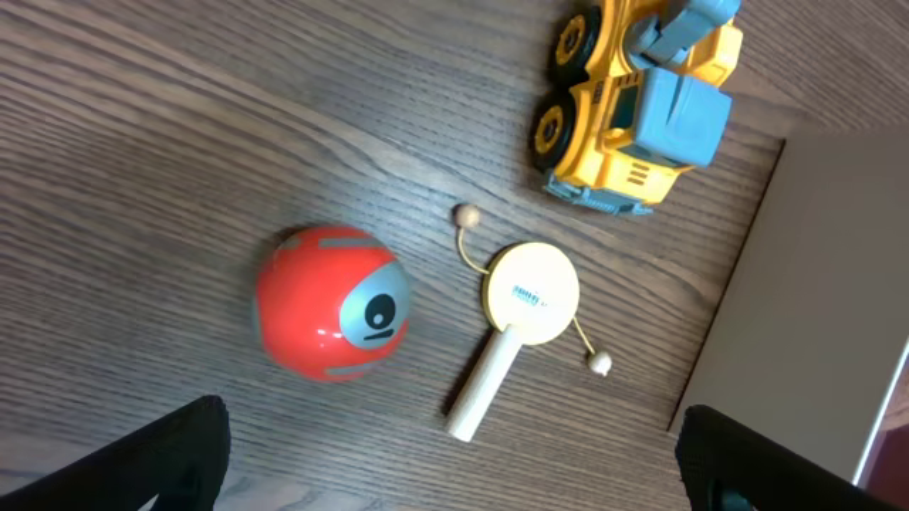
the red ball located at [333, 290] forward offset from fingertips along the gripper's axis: 62 mm.
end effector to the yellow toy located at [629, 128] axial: 109 mm.
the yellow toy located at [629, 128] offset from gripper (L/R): Right: 66 mm.
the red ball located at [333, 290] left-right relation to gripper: Left.
